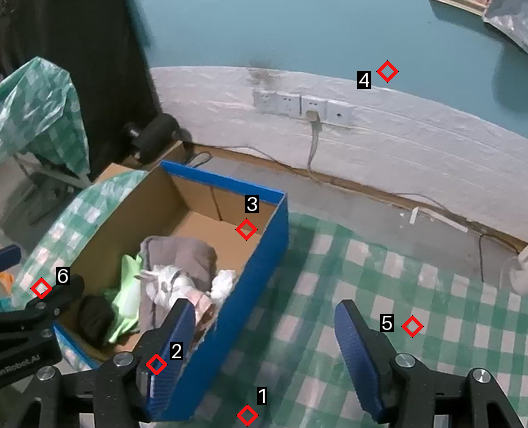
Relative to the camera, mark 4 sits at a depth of 64.0 centimeters.
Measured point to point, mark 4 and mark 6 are 97.7 centimeters apart.
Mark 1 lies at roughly 26.8 centimeters from the camera.
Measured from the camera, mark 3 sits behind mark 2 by 39.2 centimeters.
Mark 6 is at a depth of 42.1 centimeters.
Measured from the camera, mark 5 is 32.9 centimeters away.
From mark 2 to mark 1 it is 27.3 centimeters.
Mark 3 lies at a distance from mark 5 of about 30.4 centimeters.
